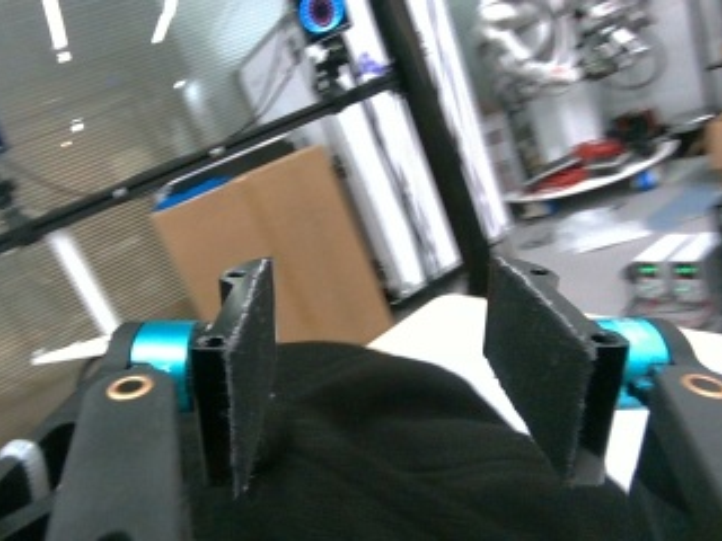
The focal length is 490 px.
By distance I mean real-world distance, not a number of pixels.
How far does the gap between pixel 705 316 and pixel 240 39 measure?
2.457 m

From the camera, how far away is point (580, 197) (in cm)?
295.0

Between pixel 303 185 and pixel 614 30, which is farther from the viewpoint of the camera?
pixel 614 30

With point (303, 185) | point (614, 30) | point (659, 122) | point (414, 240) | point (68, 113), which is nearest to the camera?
point (414, 240)

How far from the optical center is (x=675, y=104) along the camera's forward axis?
2.981 m

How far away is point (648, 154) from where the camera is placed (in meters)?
2.775

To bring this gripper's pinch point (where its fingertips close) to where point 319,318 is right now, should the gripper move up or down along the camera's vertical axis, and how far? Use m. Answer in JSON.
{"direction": "down", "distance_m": 0.190}

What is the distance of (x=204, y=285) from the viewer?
6.208 feet

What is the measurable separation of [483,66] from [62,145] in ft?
7.488

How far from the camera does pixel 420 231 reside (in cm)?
137.9

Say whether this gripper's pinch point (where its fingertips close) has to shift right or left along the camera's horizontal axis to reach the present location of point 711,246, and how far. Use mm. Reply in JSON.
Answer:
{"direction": "right", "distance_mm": 1135}

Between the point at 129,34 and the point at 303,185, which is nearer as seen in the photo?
the point at 303,185

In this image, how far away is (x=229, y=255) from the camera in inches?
74.19

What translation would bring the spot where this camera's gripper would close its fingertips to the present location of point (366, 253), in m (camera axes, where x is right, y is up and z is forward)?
(0.018, 0.075, 1.893)

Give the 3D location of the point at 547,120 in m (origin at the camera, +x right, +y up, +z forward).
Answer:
(1.093, 0.886, 2.954)

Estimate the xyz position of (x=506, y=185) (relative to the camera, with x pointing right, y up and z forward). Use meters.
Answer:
(0.872, 0.510, 3.010)

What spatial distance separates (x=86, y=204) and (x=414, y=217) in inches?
32.49

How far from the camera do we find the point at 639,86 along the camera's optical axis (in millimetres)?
3091

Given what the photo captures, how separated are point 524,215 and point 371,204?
57.53 inches

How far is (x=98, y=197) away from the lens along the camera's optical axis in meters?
1.087

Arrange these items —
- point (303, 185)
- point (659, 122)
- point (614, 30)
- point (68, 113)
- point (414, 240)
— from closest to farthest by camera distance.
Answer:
point (414, 240), point (303, 185), point (68, 113), point (614, 30), point (659, 122)

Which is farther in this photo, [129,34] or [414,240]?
[129,34]

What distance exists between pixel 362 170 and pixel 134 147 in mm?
1356

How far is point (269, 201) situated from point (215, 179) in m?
0.373

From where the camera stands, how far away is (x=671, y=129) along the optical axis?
291.6cm

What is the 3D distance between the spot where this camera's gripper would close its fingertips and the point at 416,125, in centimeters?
137.8

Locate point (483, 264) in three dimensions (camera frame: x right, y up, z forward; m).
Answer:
(0.369, 0.017, 1.510)
